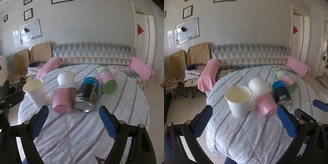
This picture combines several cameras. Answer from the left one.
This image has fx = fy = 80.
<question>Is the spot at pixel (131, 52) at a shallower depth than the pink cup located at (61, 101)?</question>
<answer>no</answer>
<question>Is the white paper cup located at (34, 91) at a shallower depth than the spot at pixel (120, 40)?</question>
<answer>yes</answer>
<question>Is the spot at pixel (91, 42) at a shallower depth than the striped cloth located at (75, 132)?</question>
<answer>no</answer>
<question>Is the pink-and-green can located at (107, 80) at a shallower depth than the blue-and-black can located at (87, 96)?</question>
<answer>no</answer>
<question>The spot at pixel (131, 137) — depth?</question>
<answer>13.6 cm</answer>
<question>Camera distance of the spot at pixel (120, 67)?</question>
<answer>131.7 cm</answer>
